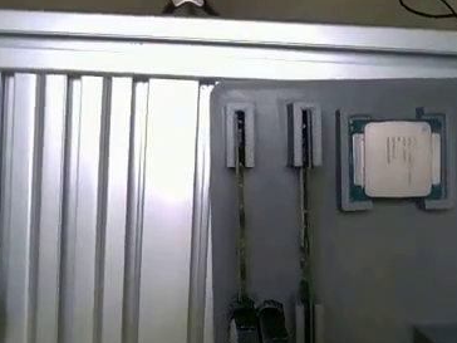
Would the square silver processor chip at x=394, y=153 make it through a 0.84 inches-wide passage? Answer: No.
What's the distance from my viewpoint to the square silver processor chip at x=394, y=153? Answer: It's about 27.2 centimeters away.
